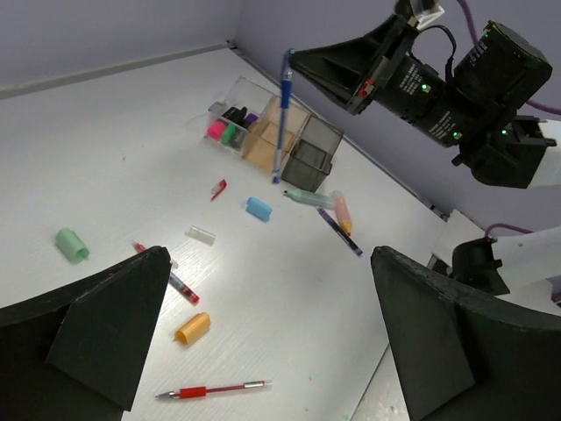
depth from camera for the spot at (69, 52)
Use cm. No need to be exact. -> About 61 cm.
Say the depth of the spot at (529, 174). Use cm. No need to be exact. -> About 37 cm.
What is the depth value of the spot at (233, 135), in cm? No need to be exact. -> About 63 cm.
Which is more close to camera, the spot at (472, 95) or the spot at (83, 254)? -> The spot at (472, 95).
